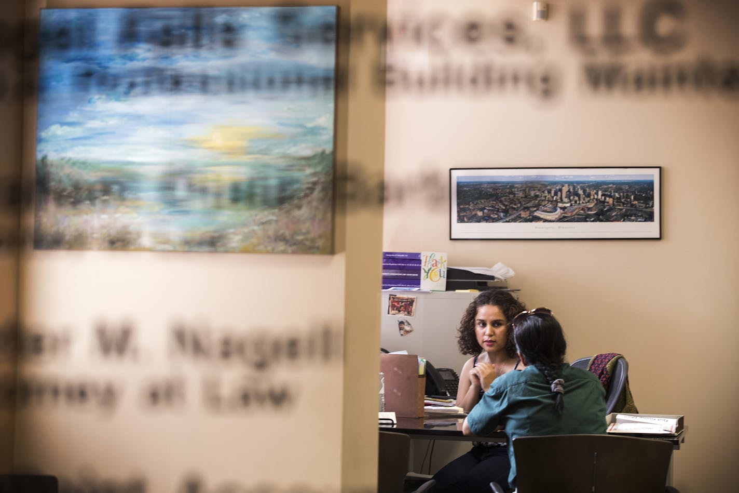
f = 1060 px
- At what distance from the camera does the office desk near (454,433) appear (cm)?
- Depth: 425.4 centimetres.
